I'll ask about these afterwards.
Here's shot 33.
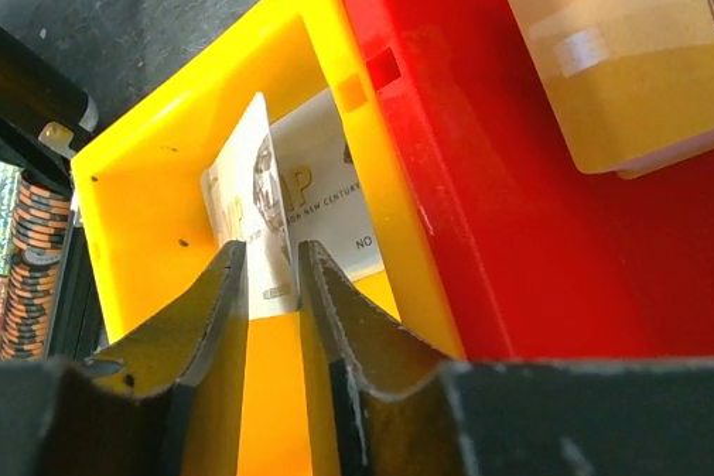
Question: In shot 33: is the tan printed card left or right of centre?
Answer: Right

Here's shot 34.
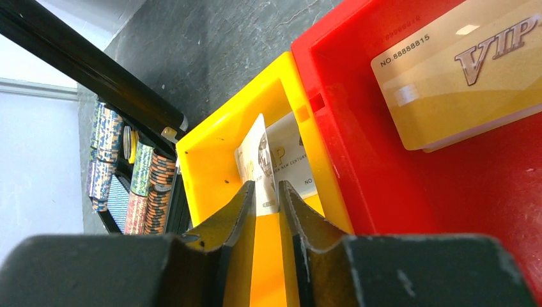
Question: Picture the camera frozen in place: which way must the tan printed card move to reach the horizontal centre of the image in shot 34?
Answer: Left

